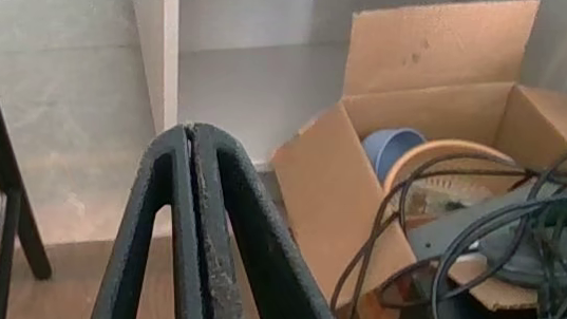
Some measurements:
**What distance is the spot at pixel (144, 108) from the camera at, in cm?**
About 126.6 cm.

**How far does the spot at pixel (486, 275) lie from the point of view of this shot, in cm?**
60.4 cm.

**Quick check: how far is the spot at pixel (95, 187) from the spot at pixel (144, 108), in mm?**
I'd say 241 mm.

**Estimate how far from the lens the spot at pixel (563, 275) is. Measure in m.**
It's 0.602 m away.

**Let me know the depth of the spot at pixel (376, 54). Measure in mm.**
Its depth is about 912 mm.

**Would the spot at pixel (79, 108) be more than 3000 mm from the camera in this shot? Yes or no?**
no

